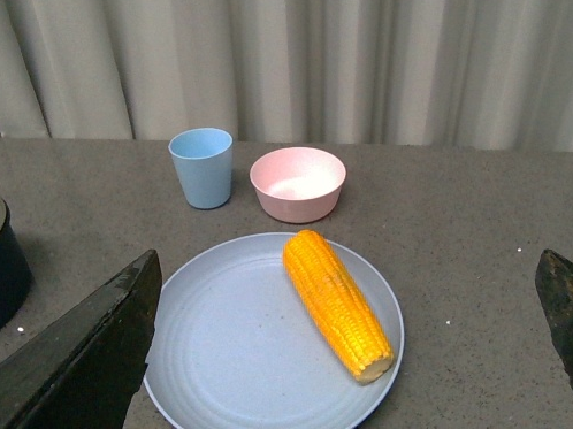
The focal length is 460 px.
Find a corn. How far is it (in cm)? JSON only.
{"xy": [333, 299], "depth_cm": 39.1}
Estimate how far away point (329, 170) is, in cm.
61.1
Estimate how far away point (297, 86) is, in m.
0.704
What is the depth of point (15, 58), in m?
0.693
